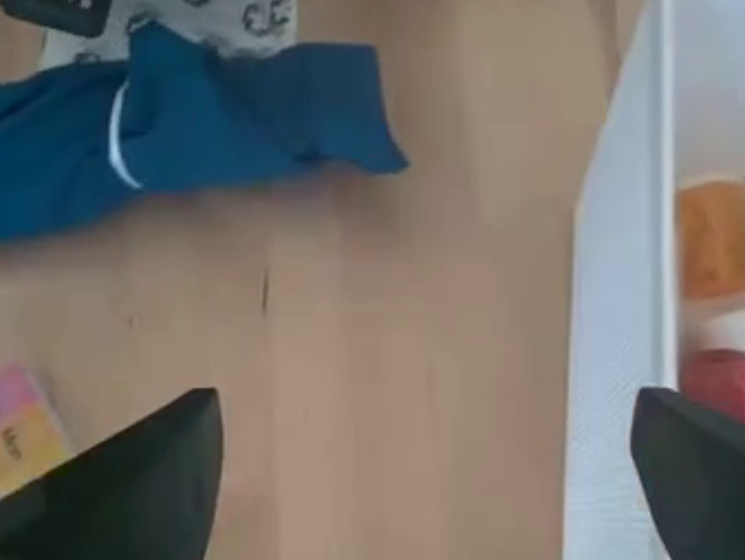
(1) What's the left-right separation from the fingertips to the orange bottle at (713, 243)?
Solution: Something like 197 millimetres right.
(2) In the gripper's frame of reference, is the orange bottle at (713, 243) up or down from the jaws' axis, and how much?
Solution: It's 53 millimetres down in the gripper's frame.
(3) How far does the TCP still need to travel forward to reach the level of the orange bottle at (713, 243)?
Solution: Around 297 millimetres to go.
